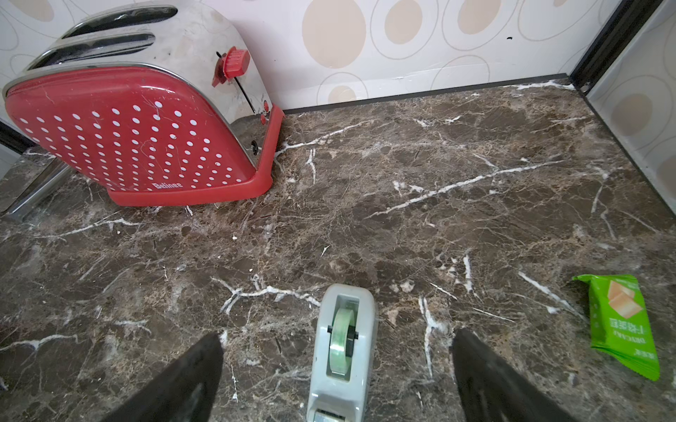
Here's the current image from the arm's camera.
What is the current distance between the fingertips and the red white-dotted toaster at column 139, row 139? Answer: 31.2 cm
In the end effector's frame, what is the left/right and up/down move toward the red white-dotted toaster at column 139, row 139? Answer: Left 22.8 cm; up 3.5 cm
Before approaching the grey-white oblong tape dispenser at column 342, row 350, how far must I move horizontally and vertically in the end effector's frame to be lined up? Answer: Right 0.4 cm; down 10.4 cm
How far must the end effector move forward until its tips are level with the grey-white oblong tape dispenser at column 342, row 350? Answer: 6.9 cm
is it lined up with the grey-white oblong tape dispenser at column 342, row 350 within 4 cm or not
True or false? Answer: False
